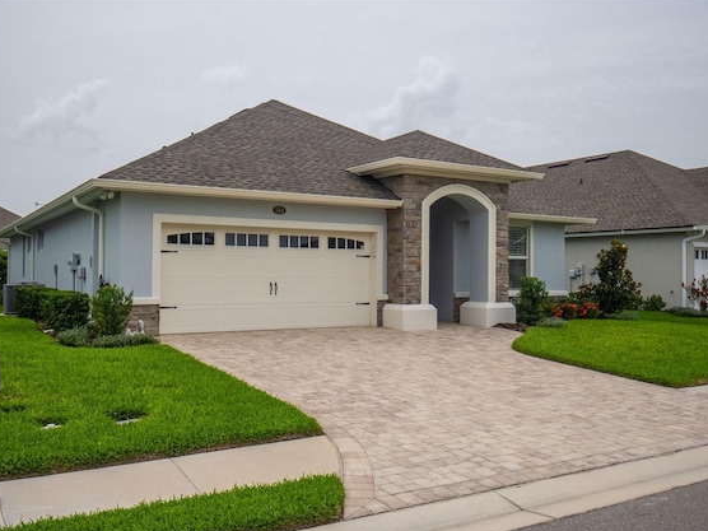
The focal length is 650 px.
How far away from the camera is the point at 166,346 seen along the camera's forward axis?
11.3 metres

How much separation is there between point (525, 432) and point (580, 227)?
19911 millimetres

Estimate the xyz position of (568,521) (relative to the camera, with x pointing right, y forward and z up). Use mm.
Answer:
(1535, 4639, -1831)

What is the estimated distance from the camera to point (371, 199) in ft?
48.7

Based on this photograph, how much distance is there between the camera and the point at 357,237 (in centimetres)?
1576

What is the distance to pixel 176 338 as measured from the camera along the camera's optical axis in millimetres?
13026

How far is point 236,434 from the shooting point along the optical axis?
619cm

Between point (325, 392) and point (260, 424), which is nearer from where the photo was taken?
point (260, 424)

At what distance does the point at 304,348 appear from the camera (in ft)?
39.8

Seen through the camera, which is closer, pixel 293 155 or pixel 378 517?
pixel 378 517

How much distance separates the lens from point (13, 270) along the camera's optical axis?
2851 cm

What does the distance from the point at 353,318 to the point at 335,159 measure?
431 cm

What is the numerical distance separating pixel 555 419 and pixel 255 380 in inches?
160

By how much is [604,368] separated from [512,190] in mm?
11897

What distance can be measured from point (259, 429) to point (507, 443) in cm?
247

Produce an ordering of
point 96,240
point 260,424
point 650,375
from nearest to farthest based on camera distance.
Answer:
point 260,424, point 650,375, point 96,240

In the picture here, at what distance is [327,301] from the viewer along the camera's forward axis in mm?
15447

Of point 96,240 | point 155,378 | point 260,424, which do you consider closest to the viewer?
point 260,424

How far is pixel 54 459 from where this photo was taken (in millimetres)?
5384

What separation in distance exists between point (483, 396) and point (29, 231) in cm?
2049

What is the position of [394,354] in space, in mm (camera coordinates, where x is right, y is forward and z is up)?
(725, 11694, -1612)

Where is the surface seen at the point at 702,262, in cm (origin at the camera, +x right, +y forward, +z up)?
(1248, 2330, 9)

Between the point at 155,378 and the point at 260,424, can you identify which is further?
the point at 155,378
